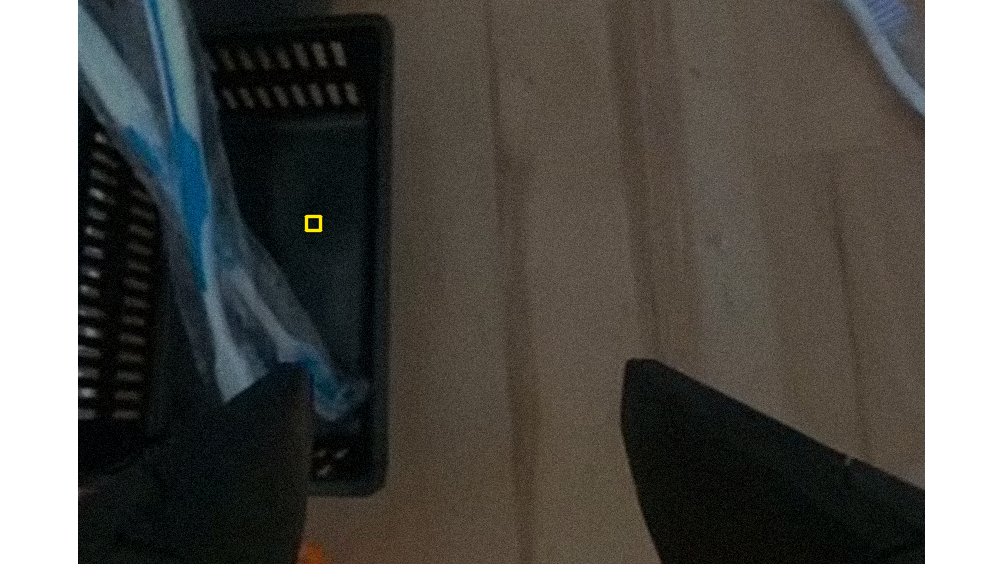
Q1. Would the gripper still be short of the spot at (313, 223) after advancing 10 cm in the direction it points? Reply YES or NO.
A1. YES

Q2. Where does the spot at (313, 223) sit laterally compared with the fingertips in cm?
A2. 4.1 cm to the left

